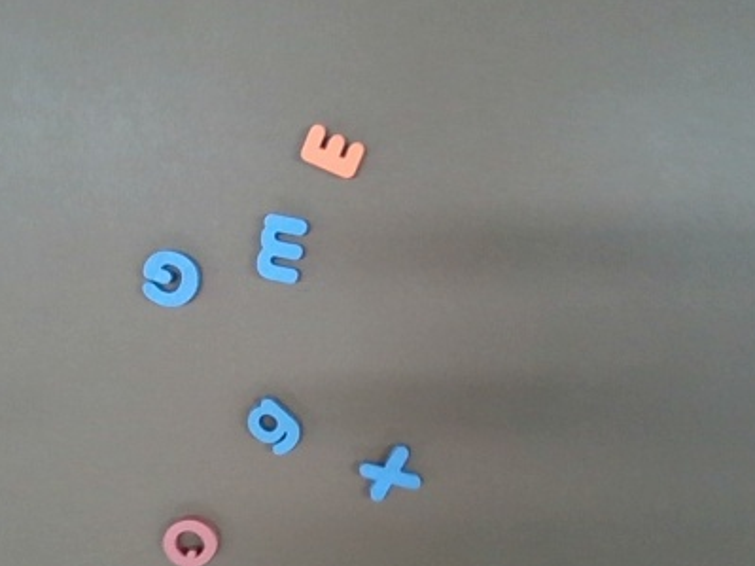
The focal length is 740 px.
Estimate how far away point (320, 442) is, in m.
0.448
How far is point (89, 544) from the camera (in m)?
0.459
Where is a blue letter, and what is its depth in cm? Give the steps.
Location: (277, 224)
Edge pixels: (275, 281), (288, 216)
Size in the image = √((288 − 275)² + (281 − 216)²) = 66 px
True size ≈ 3.7 cm
Depth = focal length × true size / size in the image = 740 × 3.7 / 66 = 41.5 cm
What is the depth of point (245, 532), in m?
0.460
